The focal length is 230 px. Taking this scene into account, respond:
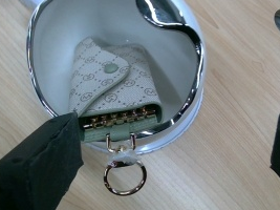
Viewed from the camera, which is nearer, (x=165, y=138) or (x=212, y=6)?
(x=165, y=138)

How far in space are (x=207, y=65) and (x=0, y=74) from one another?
0.227 m

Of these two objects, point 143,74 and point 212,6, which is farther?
point 212,6

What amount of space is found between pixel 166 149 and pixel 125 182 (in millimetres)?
54

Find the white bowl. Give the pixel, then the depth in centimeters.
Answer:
(52,15), 18.4 centimeters

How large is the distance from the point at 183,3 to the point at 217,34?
0.524ft

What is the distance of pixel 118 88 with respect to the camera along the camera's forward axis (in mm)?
161

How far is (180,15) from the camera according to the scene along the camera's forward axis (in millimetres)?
149

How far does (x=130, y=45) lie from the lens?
22.1 centimetres

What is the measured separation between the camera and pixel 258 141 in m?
0.262

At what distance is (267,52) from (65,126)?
1.011 ft

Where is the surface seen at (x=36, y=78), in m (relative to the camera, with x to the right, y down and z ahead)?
(-0.076, -0.020, 0.173)

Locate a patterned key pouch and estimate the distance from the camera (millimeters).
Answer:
(108, 85), 158 millimeters

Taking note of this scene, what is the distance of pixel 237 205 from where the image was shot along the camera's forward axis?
23.7cm

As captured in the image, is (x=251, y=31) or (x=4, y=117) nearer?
(x=4, y=117)

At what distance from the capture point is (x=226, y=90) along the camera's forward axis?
0.274 metres

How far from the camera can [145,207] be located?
0.223m

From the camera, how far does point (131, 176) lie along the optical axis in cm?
22.9

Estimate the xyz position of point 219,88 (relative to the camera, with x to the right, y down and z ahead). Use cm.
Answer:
(9.8, -2.0, 27.3)
